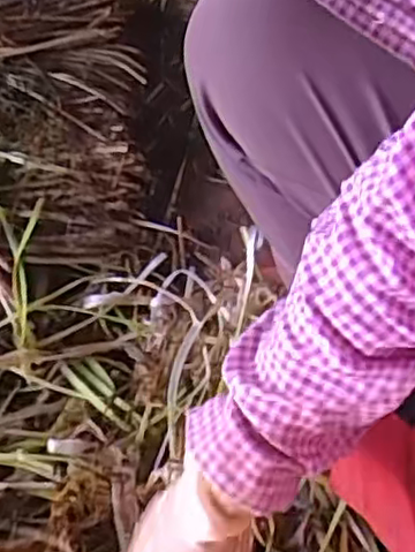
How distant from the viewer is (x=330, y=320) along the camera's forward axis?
0.432 meters

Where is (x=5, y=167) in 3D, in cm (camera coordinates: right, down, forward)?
(-22.5, -12.2, 85.1)

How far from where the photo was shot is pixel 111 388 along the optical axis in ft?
2.555

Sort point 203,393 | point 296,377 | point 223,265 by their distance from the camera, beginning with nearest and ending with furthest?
point 296,377, point 203,393, point 223,265

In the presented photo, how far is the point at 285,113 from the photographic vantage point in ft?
1.581

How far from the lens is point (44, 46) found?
908 mm

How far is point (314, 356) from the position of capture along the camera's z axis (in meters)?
0.441

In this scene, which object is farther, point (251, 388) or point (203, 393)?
point (203, 393)

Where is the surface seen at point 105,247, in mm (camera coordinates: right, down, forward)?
(-112, -33, 843)

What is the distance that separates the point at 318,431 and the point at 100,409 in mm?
339

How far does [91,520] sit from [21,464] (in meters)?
0.084

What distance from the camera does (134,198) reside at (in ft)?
2.826

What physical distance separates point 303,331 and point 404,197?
10.9cm

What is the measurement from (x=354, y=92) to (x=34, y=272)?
47.0cm

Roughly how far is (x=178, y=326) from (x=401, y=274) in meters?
0.397

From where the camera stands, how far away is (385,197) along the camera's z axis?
1.257 ft

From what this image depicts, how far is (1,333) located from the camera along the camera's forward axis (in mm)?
801

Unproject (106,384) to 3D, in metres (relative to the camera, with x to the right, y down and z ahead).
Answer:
(-0.100, 0.107, 0.780)

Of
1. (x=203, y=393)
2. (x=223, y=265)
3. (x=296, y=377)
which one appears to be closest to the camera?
(x=296, y=377)

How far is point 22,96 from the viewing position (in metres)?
0.870

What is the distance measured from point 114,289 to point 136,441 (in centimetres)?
18.0

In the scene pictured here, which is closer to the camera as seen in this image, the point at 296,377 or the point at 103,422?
the point at 296,377
